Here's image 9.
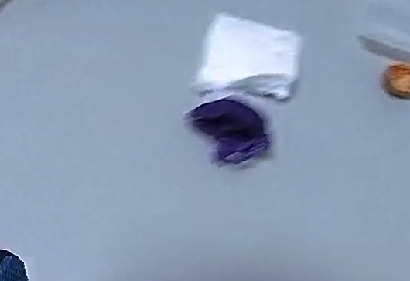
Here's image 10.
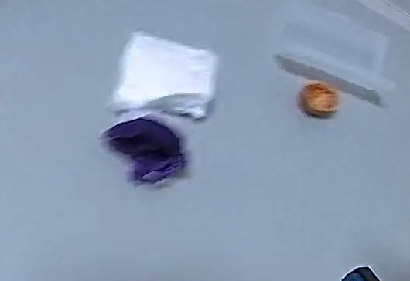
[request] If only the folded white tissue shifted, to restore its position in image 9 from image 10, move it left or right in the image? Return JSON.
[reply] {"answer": "right"}
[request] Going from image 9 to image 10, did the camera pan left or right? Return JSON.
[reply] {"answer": "right"}
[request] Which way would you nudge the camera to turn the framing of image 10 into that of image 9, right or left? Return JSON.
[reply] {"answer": "left"}
